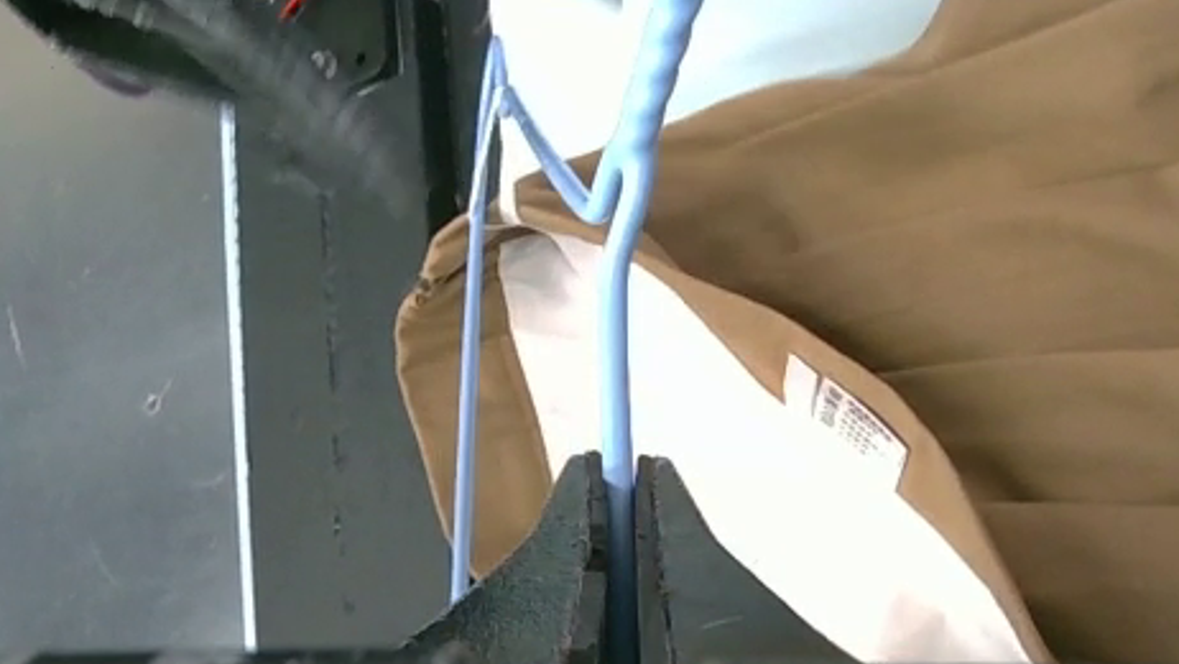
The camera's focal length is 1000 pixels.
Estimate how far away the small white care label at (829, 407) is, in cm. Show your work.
True span ≈ 4.4 cm
Edges: (785, 375), (905, 462)
Span in the image = √((905 - 785)² + (462 - 375)²) = 148 px
Distance from the camera = focal length · true span / span in the image = 1000 · 4.4 / 148 = 29.7 cm
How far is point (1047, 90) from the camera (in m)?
0.296
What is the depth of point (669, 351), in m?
0.341
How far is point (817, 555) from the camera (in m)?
0.316
